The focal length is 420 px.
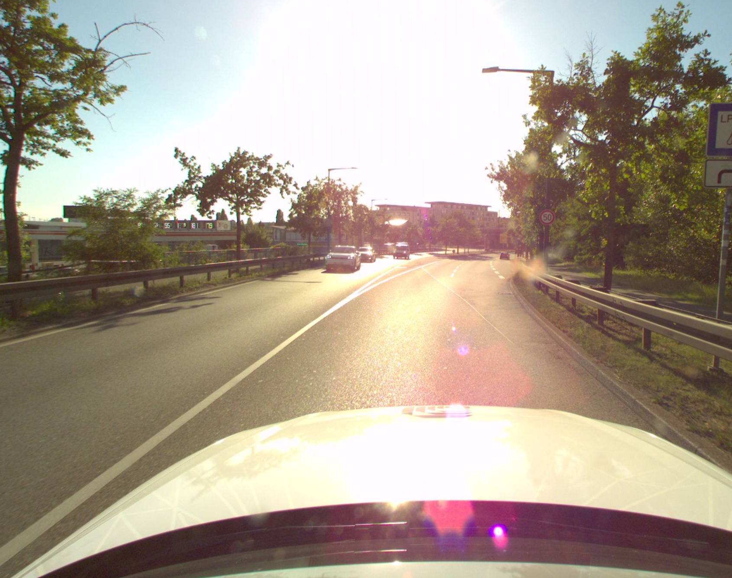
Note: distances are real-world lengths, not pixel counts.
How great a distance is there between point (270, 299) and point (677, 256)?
15.7 metres

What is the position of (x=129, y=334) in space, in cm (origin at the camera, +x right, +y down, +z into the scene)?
(-395, 72, 799)

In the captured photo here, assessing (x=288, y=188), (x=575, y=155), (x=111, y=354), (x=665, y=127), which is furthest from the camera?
(x=288, y=188)

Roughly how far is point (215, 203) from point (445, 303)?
12798 millimetres

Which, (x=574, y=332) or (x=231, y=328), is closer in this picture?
(x=574, y=332)

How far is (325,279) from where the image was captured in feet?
66.8

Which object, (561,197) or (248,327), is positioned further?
(561,197)

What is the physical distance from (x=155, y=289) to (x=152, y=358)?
8.62 m

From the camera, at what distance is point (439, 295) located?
13.8m

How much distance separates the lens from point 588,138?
7576 mm

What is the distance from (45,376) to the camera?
5.62 metres

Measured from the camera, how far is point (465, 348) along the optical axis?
6474mm

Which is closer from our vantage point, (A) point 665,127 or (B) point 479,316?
(A) point 665,127

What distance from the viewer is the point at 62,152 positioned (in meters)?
9.83

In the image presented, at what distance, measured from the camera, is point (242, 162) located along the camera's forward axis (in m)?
20.8

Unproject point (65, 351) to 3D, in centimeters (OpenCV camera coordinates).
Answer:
(-423, 85, 691)

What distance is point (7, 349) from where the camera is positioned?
7.09m

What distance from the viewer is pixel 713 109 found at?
3.97 m

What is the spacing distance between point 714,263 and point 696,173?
374cm

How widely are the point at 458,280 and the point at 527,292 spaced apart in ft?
24.8

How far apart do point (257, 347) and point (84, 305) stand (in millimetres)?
5869

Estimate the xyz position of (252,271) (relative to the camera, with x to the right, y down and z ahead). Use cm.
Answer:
(-575, -95, 2313)

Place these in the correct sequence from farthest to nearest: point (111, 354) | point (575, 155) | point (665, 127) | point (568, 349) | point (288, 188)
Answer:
point (288, 188) > point (575, 155) > point (665, 127) > point (111, 354) > point (568, 349)
